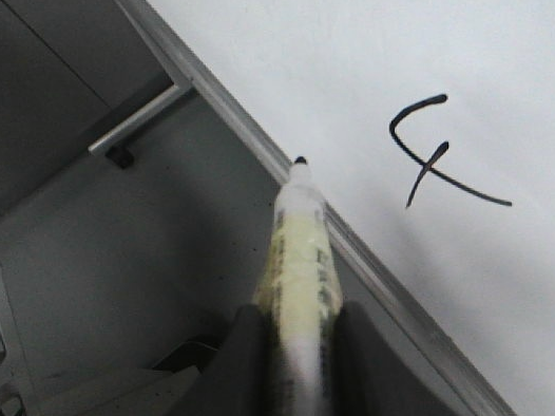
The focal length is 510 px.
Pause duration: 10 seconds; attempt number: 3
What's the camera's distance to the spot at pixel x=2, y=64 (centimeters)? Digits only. 113.8
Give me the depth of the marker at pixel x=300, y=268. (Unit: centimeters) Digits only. 11.3
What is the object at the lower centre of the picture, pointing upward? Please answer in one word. Marker
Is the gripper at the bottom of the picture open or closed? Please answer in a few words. Closed around an object
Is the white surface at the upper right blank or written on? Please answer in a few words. Written on
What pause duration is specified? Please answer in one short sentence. The specified pause duration is 10 seconds.
